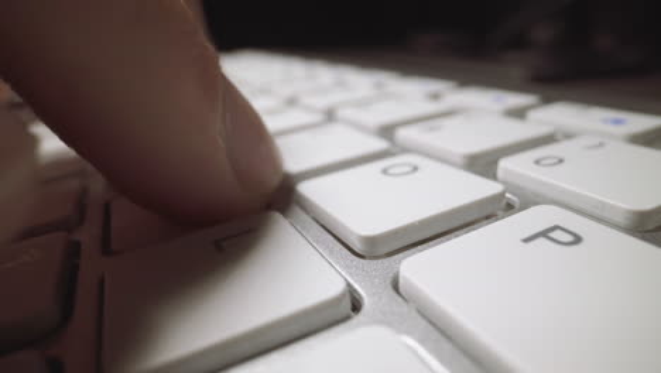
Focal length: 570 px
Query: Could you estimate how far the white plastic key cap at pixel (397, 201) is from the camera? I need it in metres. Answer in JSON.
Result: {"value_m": 0.055}
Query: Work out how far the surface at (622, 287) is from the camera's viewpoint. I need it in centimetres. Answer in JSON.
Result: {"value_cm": 4.0}
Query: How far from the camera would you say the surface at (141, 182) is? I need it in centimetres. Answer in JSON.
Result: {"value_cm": 4.9}
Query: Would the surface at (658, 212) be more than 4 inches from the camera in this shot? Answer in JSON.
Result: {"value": false}
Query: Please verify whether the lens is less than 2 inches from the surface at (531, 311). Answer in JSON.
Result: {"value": true}
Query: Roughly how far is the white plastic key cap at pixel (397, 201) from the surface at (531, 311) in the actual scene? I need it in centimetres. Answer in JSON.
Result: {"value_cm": 1.9}
